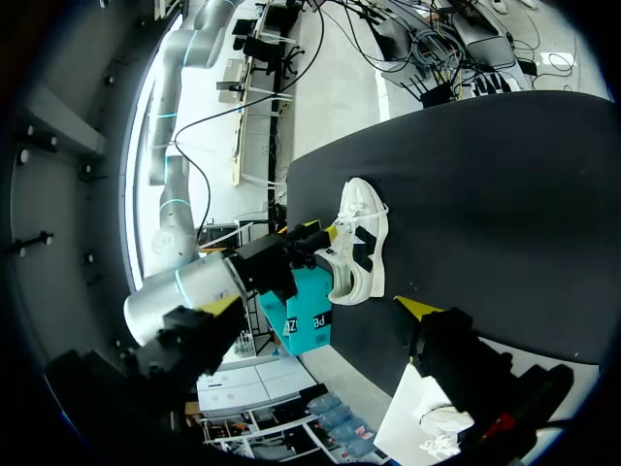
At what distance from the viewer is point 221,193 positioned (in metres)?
2.979

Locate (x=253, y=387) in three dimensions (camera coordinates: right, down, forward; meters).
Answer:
(-0.933, 2.423, 2.300)

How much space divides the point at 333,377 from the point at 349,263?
2522 mm

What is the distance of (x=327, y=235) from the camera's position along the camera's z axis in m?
0.354

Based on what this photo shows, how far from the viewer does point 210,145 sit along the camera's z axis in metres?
2.773

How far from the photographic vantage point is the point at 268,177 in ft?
11.041

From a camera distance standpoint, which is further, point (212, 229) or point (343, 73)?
point (212, 229)

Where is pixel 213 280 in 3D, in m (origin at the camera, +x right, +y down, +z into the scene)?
(-0.132, 0.068, 0.238)

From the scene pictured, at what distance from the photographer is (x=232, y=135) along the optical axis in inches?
115.03

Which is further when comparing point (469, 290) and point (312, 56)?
point (312, 56)

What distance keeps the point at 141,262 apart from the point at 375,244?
356.9 centimetres

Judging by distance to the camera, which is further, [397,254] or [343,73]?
[343,73]

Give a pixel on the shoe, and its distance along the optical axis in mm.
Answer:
(361, 243), 415 mm

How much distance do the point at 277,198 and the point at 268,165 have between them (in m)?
0.606

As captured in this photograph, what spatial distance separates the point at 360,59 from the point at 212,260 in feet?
6.669

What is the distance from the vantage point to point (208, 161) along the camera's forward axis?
2.796m

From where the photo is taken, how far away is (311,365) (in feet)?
8.648

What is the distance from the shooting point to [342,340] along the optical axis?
60.4 centimetres
